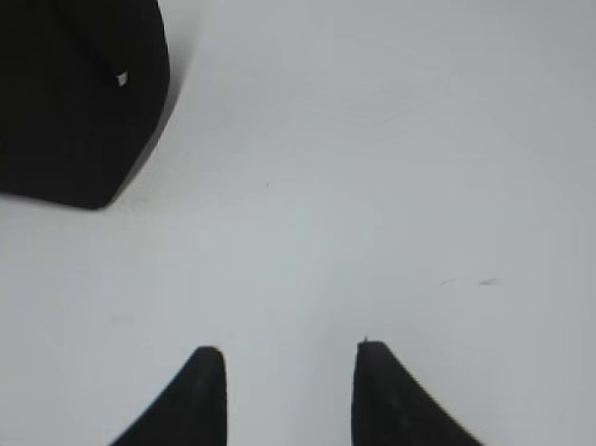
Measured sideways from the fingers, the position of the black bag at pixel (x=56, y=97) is one hundred forty-six millimetres to the left.
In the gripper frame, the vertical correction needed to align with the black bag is fourteen millimetres up.
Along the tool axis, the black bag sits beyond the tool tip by two hundred ninety-nine millimetres.
